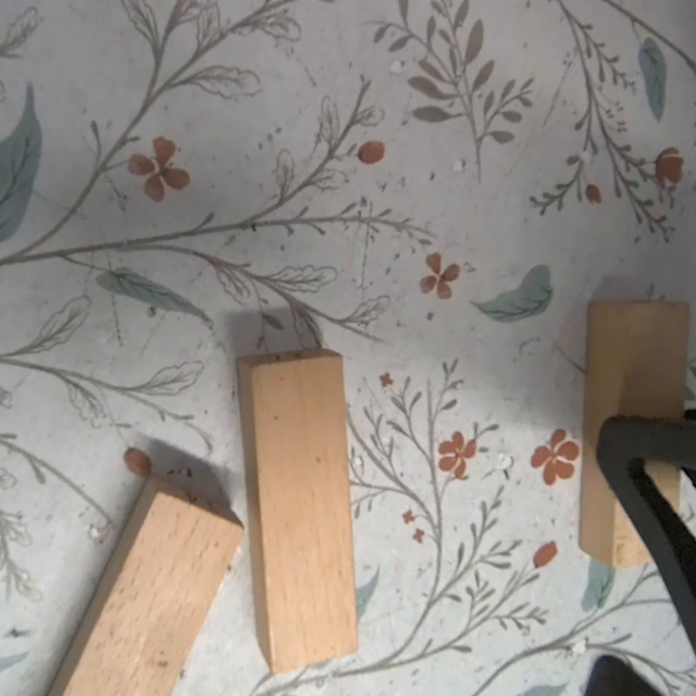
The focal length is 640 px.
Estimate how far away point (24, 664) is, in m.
0.161
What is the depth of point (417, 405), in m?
0.186
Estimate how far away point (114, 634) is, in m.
0.152
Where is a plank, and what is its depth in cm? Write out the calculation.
Position in the image: (179, 540)
Opposite edges: (75, 637), (175, 682)
Span in pixels = √((175 − 75)² + (682 − 637)²) = 110 px
True span ≈ 2.7 cm
Depth = focal length × true span ÷ span in pixels = 640 × 2.7 ÷ 110 = 15.7 cm
